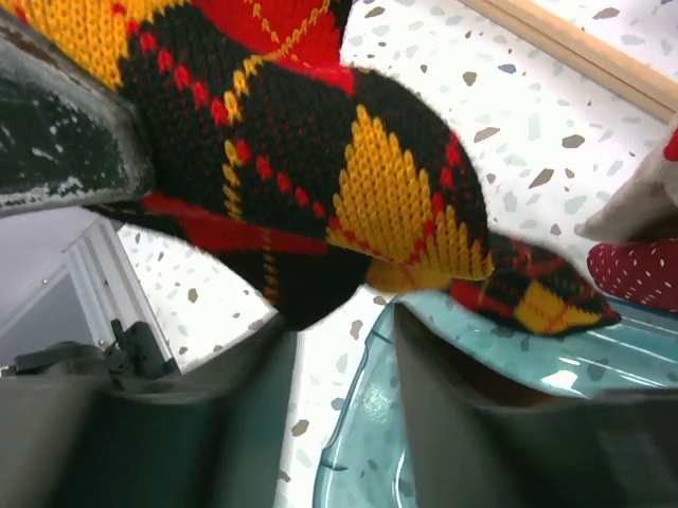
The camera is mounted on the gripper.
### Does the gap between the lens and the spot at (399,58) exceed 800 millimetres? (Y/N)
N

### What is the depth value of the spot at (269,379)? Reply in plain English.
The depth of the spot at (269,379) is 95 millimetres.

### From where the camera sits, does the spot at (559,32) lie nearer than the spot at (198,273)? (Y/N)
Y

